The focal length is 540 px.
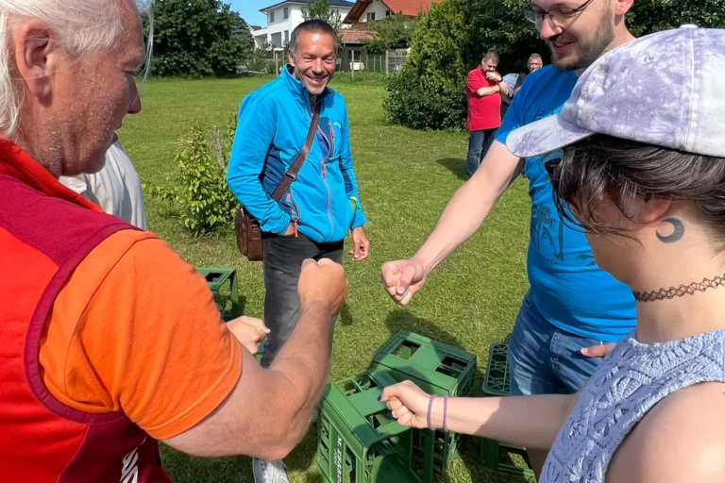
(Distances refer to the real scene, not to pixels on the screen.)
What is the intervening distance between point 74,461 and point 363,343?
341cm

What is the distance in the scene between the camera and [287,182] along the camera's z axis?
3.02 m

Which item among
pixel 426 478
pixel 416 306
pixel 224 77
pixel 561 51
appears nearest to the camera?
pixel 561 51

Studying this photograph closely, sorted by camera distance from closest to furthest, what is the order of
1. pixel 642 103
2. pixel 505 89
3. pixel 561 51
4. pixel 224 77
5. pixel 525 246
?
1. pixel 642 103
2. pixel 561 51
3. pixel 525 246
4. pixel 505 89
5. pixel 224 77

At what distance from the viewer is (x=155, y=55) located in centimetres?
3478

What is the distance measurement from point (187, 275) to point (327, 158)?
2321 millimetres

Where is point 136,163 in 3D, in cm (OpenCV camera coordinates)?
(-417, -144, 998)

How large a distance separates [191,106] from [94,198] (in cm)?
1818

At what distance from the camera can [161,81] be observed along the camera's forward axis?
32.9 metres

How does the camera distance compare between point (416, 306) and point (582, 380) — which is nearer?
point (582, 380)

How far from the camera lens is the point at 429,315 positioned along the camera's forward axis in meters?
4.77

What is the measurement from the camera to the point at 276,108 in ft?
9.50

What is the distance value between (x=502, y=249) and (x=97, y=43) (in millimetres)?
5610

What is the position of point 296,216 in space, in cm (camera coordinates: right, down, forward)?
(-37, -14, 303)

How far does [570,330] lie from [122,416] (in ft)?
5.39

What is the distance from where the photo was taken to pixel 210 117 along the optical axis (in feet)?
52.4

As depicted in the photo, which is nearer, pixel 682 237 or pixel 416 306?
pixel 682 237

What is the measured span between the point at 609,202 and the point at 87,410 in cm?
97

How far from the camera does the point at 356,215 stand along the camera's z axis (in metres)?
3.49

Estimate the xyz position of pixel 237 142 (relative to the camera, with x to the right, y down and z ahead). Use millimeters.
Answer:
(-680, -537, 2943)

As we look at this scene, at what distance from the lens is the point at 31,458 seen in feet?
2.94

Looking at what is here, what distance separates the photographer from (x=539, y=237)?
2.08m

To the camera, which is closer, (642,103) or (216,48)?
(642,103)
